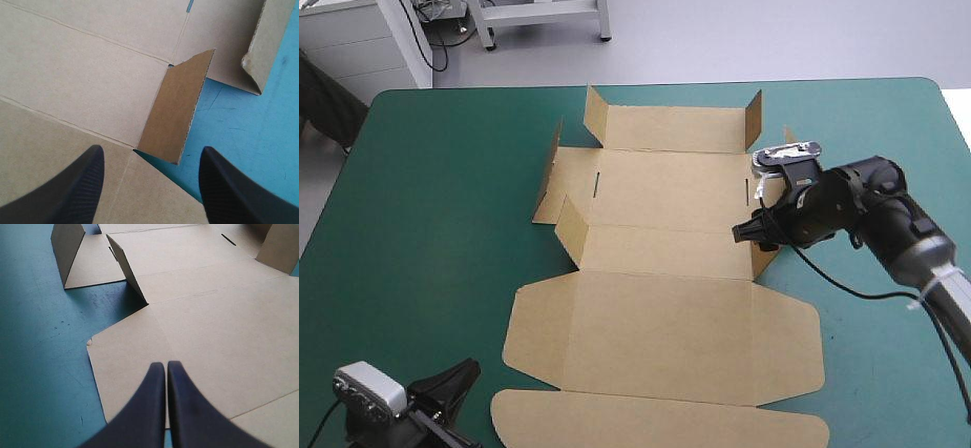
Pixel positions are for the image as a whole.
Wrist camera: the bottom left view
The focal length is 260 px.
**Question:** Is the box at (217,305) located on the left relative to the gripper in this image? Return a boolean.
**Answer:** False

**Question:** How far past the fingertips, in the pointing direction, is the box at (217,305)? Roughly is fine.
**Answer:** Close to 12 inches.

